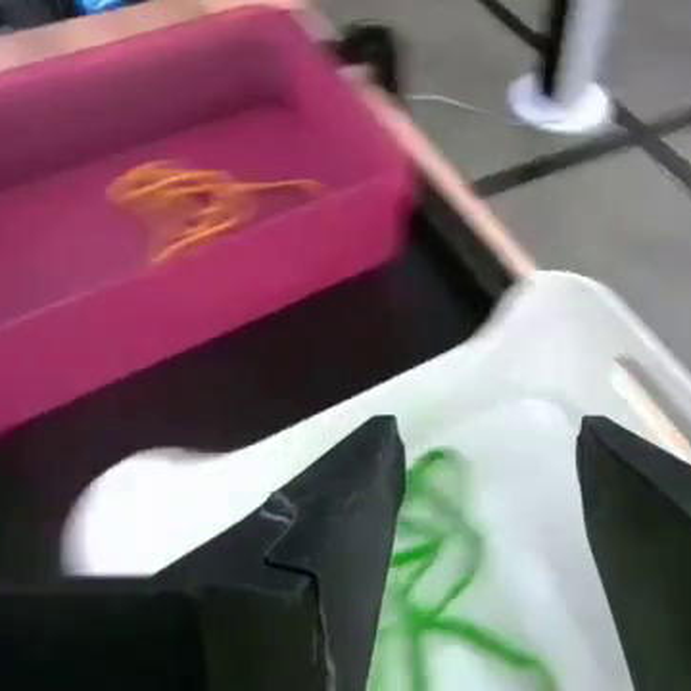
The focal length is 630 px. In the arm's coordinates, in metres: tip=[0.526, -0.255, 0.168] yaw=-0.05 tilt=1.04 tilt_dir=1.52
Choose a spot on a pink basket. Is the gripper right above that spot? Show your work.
Pink basket: pixel (6, 304)
Going straight down, the gripper lands at: (467, 654)
Gap right in the image ~ -0.239 m
Gap up in the image ~ 0.165 m
Image right, in the arm's axes = (cos(yaw), sin(yaw)) = (cos(-0.05), sin(-0.05)) = (0.999, -0.050)
Image up, in the arm's axes = (-sin(yaw), cos(yaw)) = (0.050, 0.999)
Move = gap right * image right + gap up * image up = -0.239 * (0.999, -0.050) + 0.165 * (0.050, 0.999) = (-0.231, 0.177) m
Target = tip + move = (0.526, -0.255) + (-0.231, 0.177) = (0.295, -0.078) m
Distance to move = sqrt((-0.231)**2 + 0.177**2) = 0.291 m
Lined up (within 0.02 m)? 0.291 >= 0.02, so no
